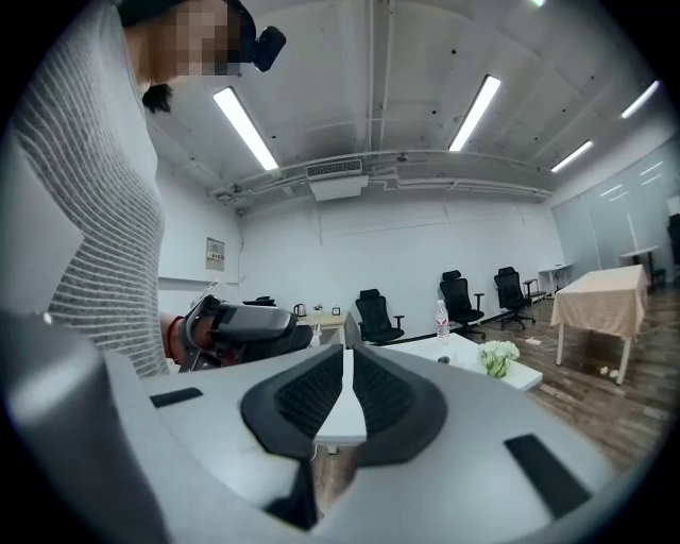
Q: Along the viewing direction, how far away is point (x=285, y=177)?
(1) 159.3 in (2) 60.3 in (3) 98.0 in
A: (3) 98.0 in
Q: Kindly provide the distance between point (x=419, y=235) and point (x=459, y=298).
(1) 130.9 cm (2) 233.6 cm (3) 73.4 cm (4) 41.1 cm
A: (1) 130.9 cm
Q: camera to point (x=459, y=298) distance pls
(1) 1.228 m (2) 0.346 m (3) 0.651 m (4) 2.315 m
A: (4) 2.315 m
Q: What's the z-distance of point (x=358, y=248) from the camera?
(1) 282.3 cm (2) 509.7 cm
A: (1) 282.3 cm
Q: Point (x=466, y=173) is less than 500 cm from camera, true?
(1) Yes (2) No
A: (1) Yes
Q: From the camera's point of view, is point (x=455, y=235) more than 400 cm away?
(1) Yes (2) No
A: (2) No
